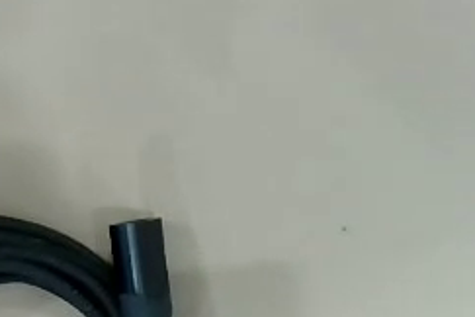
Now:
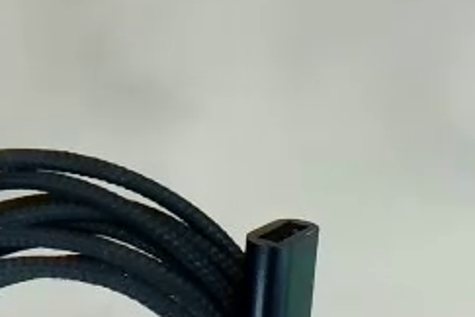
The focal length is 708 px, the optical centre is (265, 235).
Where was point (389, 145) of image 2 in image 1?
out of view
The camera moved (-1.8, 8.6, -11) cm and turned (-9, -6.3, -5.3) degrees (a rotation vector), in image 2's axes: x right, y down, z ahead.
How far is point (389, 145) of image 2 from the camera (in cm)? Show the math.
Match in image 1: out of view, so can't triangulate
Estimated depth ≈ 35.1 cm
